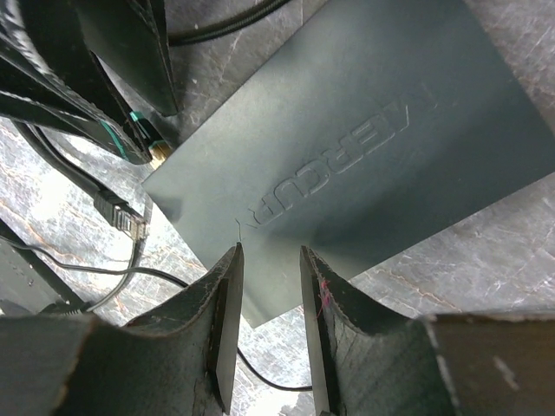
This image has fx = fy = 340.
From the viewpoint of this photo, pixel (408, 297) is 18 centimeters away.
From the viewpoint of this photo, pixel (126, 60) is 15 centimeters away.
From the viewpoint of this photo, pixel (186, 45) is 17 centimeters away.
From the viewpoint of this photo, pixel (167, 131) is 19 centimeters away.
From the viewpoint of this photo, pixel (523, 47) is 13 centimeters away.
